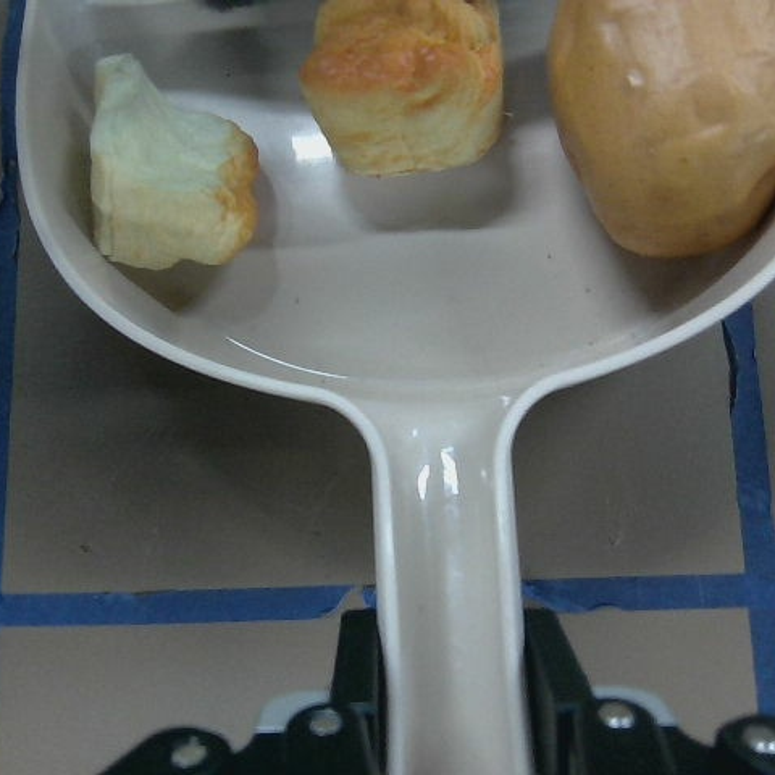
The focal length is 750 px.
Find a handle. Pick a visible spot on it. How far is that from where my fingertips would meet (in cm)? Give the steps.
Where the fingertips would meet: pixel (447, 657), depth ≈ 16.0 cm
Handle: pixel (448, 577), depth ≈ 15.2 cm
Ahead = object depth − fingertip depth = 15.2 − 16.0 = -0.8 cm
Right of the fingertips ≈ -0.1 cm
Down from the fingertips ≈ -1.9 cm
Straight-line distance = √(ahead² + right² + down²) = √((-0.8)² + (-0.1)² + (-1.9)²) = 2.1 cm
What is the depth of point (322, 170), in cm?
24.1
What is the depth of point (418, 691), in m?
0.145
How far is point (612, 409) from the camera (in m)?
0.233
